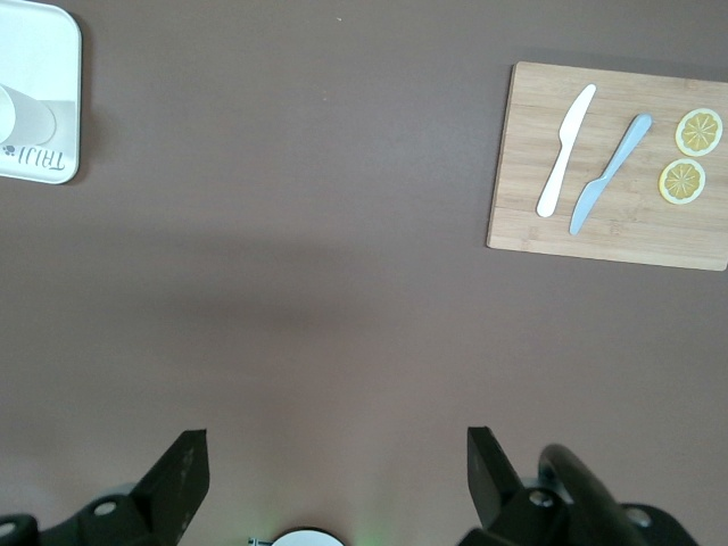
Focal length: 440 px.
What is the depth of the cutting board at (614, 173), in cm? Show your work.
Actual span ~ 24.0 cm
Edges: (606, 258), (625, 73)
Apparent span = sqrt((625 - 606)**2 + (258 - 73)**2) = 186 px
Distance = focal length * actual span / apparent span = 440 * 24.0 / 186 = 56.8 cm
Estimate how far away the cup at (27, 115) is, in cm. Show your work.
Actual span ~ 6.0 cm
Edges: (27, 96), (27, 145)
Apparent span = 145 - 96 = 49 px
Distance = focal length * actual span / apparent span = 440 * 6.0 / 49 = 53.9 cm
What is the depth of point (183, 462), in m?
0.129
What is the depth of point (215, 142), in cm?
58.8
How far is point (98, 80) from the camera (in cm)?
57.4
